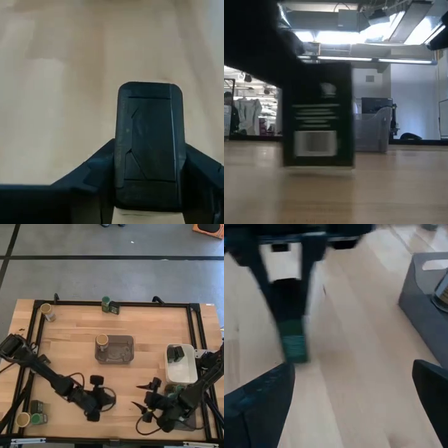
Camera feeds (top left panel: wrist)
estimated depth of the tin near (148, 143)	8.3 cm
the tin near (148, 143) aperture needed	2.9 cm
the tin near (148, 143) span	5.6 cm
